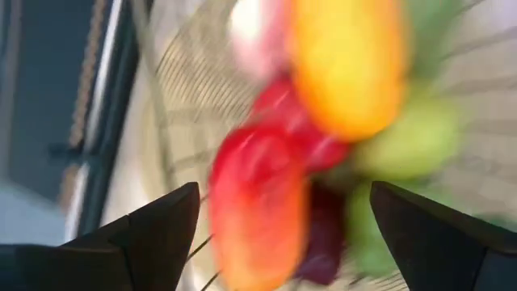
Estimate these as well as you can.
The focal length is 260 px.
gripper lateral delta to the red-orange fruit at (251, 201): Left: 0.015 m
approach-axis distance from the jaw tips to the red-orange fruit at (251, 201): 0.026 m
